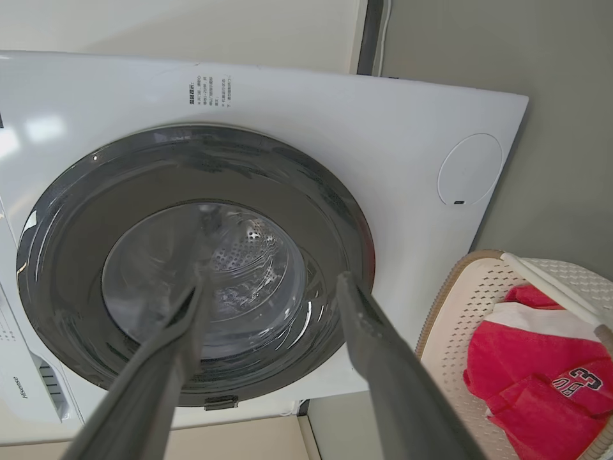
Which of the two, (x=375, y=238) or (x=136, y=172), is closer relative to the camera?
(x=136, y=172)

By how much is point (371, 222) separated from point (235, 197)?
19.5 centimetres

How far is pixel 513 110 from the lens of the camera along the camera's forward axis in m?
0.414

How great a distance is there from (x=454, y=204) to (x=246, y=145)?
31.1cm

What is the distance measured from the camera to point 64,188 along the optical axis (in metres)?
0.294

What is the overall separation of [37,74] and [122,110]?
0.087 metres

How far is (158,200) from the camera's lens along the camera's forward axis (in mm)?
332

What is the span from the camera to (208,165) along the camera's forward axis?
0.319 m

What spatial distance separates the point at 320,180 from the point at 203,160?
131 millimetres

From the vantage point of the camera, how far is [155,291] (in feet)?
1.424

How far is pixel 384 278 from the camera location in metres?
0.504

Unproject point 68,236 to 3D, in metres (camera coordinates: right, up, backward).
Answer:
(-0.273, -0.008, -0.325)

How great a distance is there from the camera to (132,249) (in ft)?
1.265

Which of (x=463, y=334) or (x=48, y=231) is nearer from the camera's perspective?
(x=48, y=231)

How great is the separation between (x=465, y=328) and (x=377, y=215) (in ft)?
0.621

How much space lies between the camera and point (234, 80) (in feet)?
1.058

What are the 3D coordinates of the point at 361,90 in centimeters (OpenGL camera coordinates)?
(6.0, 15.6, -35.5)

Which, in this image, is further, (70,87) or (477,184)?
(477,184)

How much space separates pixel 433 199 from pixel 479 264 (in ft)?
0.357

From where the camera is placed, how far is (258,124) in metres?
0.345

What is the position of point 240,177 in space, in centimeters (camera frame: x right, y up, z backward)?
(-7.3, 5.7, -33.8)
